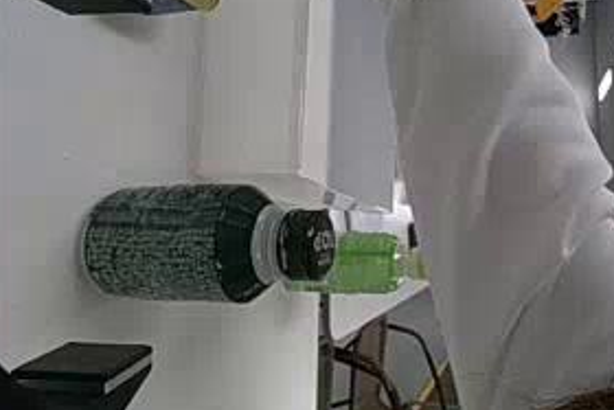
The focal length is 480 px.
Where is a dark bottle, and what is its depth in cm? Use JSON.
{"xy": [187, 242], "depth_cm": 23.3}
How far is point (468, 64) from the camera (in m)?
0.235
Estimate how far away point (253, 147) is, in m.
0.320
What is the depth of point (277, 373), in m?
0.460
